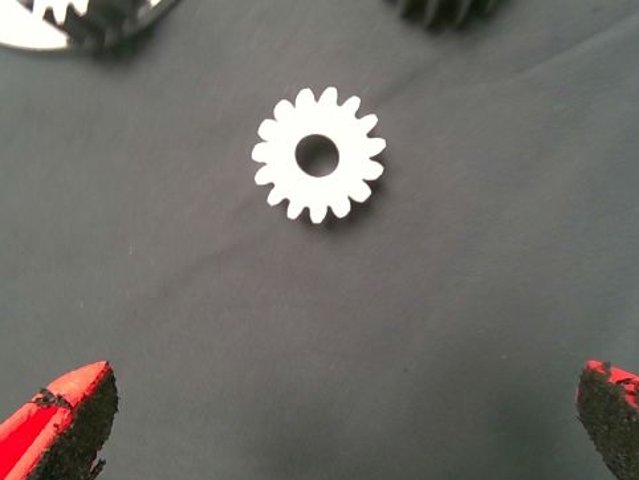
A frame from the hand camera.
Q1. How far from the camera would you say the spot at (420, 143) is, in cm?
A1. Estimated at 18.3 cm.

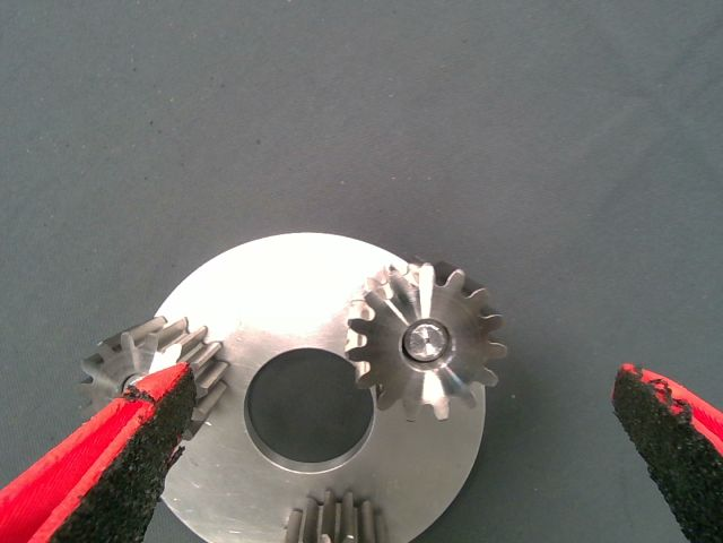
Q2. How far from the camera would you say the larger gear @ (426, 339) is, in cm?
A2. Estimated at 13.4 cm.

